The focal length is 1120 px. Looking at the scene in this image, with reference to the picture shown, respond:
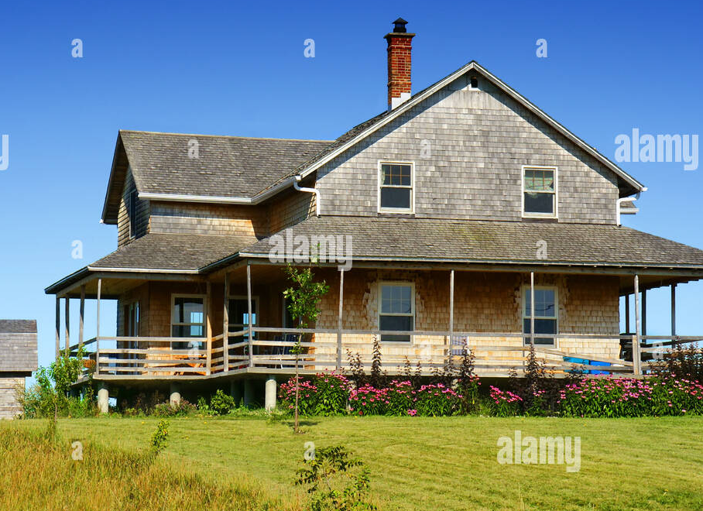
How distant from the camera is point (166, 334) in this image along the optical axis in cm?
3237

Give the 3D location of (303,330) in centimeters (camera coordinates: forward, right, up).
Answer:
(2669, -113, -179)

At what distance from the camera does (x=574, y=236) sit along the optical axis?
3124 cm

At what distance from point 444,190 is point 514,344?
4.89m

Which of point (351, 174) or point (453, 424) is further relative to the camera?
point (351, 174)

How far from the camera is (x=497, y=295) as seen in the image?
100ft

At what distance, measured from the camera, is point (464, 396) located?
90.2 ft

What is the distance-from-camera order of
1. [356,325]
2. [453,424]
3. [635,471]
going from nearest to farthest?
[635,471] → [453,424] → [356,325]

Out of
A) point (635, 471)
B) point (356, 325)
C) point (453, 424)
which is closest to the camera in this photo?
point (635, 471)

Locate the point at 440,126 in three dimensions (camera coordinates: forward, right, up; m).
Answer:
(32.12, 2.53, 3.65)

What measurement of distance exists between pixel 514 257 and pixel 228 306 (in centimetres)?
839

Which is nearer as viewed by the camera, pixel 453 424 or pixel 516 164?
pixel 453 424

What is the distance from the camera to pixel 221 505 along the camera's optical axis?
1475 centimetres

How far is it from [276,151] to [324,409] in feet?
44.5

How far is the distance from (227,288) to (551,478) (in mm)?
12761

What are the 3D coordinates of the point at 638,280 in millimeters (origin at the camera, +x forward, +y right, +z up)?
(31838, 8037, -710)

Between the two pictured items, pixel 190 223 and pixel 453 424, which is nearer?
pixel 453 424

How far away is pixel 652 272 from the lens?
29664 millimetres

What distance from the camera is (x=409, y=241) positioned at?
29.3 meters

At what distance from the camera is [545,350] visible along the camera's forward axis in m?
29.6

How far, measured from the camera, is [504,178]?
3238 centimetres

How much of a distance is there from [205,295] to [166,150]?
6.82m

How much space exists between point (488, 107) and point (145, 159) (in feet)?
36.1
